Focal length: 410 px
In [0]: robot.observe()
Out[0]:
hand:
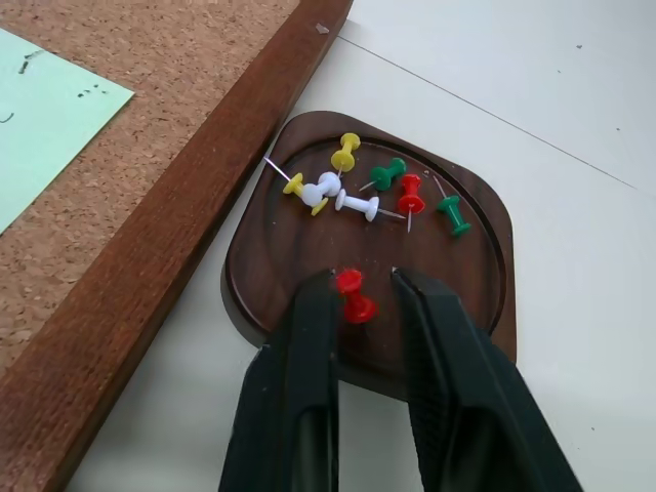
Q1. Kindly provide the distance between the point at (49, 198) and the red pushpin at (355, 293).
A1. ~8.0 centimetres

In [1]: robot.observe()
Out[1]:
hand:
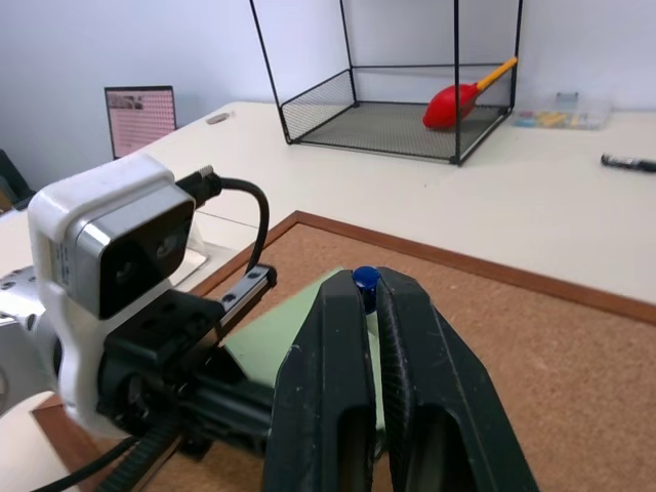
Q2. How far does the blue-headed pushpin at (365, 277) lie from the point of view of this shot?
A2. ~9.9 centimetres

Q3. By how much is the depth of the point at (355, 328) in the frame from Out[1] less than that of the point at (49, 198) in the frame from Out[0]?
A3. 2.4 centimetres

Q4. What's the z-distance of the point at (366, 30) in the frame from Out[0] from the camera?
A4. ~19.7 centimetres

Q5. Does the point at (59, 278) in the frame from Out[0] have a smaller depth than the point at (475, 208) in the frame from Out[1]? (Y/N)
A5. Y

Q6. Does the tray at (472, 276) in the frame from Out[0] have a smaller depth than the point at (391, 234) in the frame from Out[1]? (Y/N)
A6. Y

